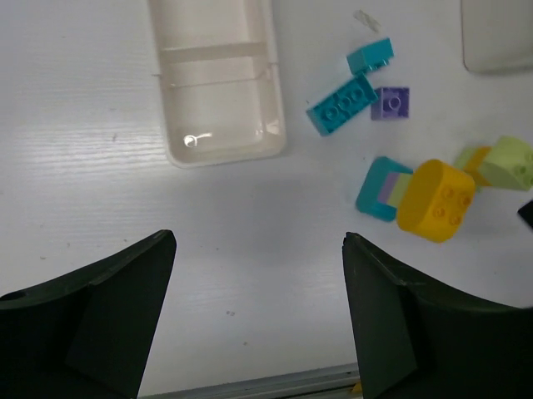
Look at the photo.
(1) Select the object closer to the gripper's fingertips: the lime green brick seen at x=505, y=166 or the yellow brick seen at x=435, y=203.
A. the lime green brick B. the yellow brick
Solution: B
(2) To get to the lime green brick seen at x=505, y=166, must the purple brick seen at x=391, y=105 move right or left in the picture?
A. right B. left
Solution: A
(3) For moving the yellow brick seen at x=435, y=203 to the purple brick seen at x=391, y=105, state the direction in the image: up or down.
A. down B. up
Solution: B
